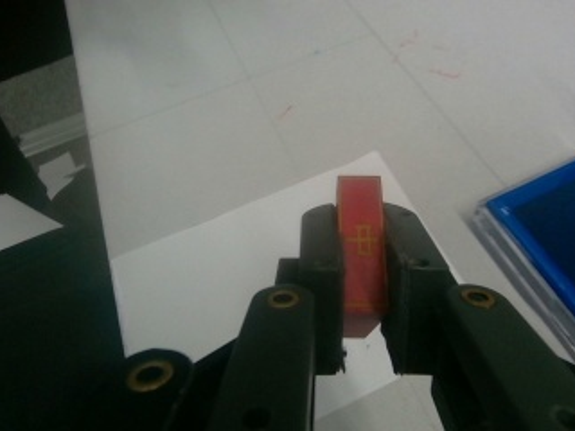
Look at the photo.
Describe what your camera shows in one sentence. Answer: A black gripper holds a red block with yellow markings above a sheet of white paper on a light surface, with part of a blue object in a clear case at the right.
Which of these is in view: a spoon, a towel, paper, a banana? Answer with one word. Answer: Paper
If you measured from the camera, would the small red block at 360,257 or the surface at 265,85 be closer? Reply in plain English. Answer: The small red block at 360,257, I think.
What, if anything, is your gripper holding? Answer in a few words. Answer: A red block with yellow markings
